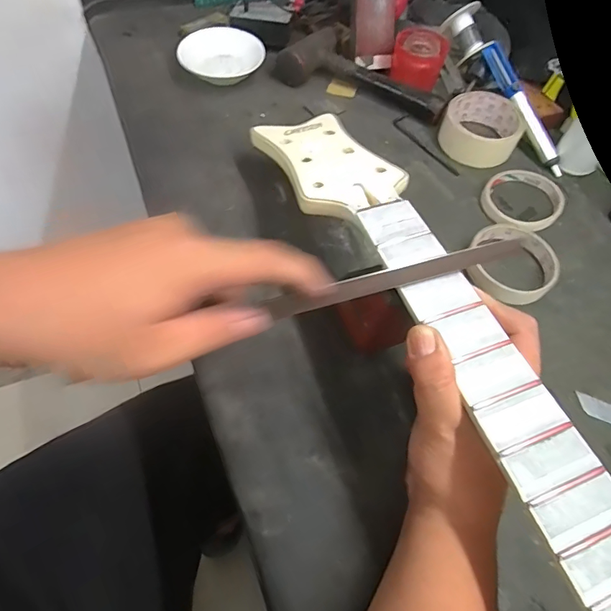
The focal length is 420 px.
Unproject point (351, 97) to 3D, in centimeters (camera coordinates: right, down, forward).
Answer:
(5.9, -26.8, 54.2)

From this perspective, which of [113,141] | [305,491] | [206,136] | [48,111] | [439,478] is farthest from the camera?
[113,141]

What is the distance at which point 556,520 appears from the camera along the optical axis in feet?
0.670

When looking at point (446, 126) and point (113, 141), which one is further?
point (113, 141)

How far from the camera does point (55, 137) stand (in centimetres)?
75.5

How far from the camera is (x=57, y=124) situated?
2.421ft

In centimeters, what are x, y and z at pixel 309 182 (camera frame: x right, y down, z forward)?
(0.3, -10.1, 34.7)

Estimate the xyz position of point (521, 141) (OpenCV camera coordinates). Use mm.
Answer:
(256, -194, 499)

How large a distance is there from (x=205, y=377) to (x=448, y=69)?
1.663 ft

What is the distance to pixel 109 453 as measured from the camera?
463mm

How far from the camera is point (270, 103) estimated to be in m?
0.516

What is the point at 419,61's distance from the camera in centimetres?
52.0

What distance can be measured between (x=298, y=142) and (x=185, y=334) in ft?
0.874

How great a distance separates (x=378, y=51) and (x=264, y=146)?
0.821 ft

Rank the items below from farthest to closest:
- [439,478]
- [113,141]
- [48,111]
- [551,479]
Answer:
[113,141] > [48,111] > [439,478] > [551,479]

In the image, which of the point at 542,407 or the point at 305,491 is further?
the point at 305,491

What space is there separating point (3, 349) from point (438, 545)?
25.0cm

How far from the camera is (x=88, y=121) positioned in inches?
29.29

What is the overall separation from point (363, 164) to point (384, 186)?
0.038 meters

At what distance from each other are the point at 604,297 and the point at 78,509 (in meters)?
0.555

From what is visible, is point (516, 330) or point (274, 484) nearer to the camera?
point (516, 330)

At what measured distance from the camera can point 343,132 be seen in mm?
422

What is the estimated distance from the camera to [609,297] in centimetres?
41.0
